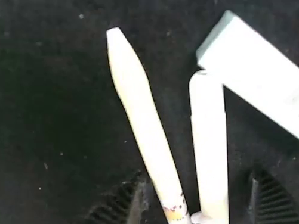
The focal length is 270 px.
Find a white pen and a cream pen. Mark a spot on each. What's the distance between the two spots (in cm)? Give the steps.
White pen: at (208, 137), depth ≈ 10.1 cm
Cream pen: at (146, 134), depth ≈ 10.3 cm
Offset in the image plane ≈ 2.3 cm
Depth offset = 10.3 - 10.1 = 0.2 cm
Distance = √(offset in the image plane² + depth offset²) = √(2.3² + 0.2²) = 2.3 cm
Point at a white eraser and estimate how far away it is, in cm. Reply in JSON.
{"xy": [284, 89], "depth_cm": 9.1}
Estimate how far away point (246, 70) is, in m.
0.089
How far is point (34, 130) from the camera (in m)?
0.112
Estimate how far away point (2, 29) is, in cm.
9.3
